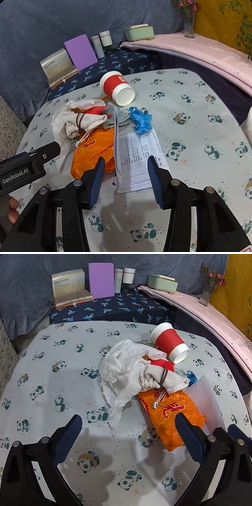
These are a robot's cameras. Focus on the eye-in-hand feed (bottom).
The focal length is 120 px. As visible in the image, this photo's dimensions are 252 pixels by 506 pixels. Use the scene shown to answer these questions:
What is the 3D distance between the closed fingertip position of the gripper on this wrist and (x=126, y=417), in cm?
6.1

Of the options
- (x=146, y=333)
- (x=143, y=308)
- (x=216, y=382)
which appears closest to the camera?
(x=216, y=382)

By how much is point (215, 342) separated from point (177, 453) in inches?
24.51

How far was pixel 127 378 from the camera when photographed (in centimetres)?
14.8

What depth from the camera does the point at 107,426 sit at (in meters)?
0.17

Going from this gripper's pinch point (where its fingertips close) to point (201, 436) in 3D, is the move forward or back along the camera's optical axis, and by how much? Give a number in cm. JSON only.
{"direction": "back", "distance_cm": 6.3}

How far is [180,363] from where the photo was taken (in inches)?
10.76

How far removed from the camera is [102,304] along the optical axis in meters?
0.52

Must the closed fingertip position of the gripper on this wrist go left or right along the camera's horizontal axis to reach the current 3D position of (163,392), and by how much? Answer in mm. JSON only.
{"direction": "right", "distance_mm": 56}

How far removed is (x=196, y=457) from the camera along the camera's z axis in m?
0.06

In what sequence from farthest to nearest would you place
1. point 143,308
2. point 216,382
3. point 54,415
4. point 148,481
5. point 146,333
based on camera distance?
point 143,308 → point 146,333 → point 216,382 → point 54,415 → point 148,481

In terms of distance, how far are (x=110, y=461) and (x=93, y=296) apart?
0.74 m

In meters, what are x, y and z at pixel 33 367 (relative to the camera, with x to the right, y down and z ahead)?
(-0.227, -0.031, 0.225)

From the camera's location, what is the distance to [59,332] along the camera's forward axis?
31.1 cm

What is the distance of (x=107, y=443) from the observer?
16.0cm

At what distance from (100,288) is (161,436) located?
750 mm

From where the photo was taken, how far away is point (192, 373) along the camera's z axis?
0.846 feet

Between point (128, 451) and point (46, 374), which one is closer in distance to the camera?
point (128, 451)

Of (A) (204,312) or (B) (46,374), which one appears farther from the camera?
(A) (204,312)

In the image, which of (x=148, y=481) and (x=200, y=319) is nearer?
(x=148, y=481)

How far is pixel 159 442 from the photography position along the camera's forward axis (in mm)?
165

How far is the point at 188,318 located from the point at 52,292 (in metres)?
0.86

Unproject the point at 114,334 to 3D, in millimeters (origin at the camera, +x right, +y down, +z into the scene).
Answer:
(-32, -127, 314)

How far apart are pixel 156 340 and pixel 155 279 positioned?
0.67m

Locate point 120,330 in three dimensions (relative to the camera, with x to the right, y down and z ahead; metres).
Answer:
(-0.016, -0.145, 0.328)

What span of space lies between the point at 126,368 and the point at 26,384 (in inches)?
8.91

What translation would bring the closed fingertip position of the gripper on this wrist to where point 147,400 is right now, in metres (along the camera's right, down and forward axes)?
(0.032, -0.002, 0.053)
